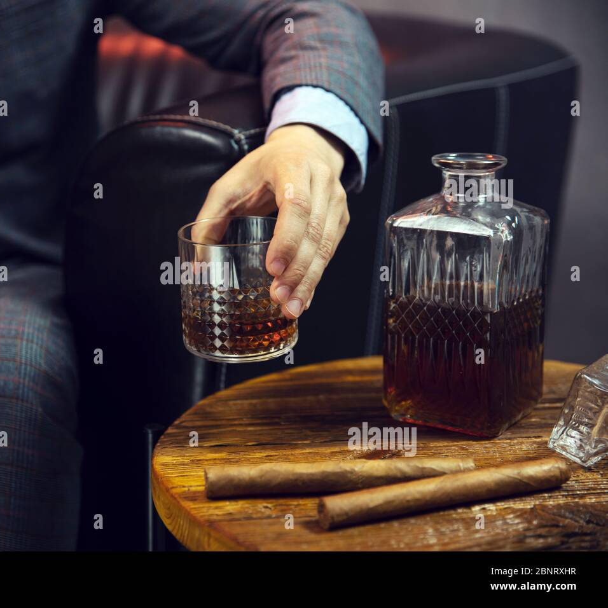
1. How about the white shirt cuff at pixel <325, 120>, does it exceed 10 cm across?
nope
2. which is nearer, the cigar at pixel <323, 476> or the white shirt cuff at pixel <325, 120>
the cigar
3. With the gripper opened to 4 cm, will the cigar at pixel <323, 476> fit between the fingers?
yep
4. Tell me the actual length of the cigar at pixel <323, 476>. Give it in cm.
around 15.7 cm
